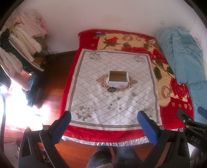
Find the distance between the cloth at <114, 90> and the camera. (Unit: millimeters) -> I'd say 713 mm.
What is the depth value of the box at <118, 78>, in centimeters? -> The depth is 76.4 cm.
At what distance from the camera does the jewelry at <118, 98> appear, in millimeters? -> 682 mm from the camera.
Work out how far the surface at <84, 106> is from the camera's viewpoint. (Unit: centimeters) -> 65.3 cm or so.
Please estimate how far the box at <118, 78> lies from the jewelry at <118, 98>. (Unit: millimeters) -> Estimated: 205 mm.
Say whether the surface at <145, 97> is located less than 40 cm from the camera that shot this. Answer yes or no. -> no
